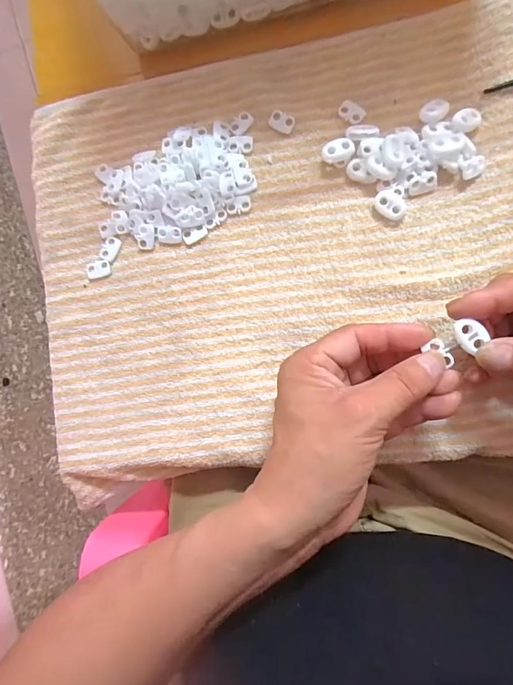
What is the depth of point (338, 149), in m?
0.283
